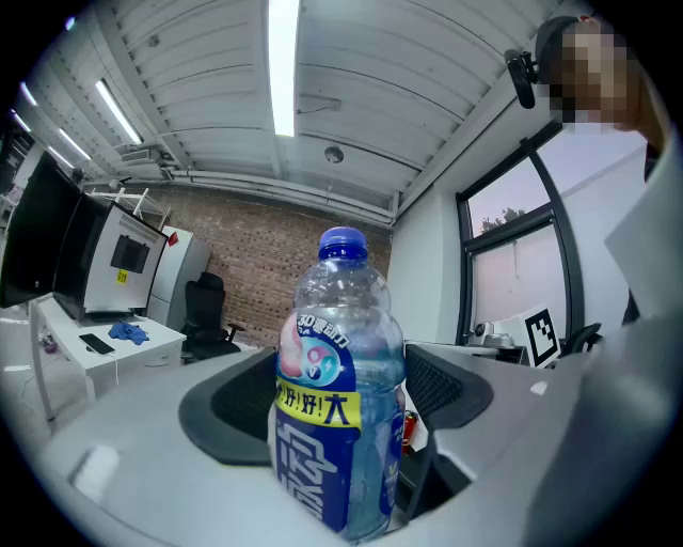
The depth of point <454, 260> is 1.34 m.
The real-world distance between the bottle @ <333, 321> and point <340, 188> is approximately 2.68 m.
From the camera's viewpoint, the farther of point <247, 216> and point <256, 143> is point <247, 216>.
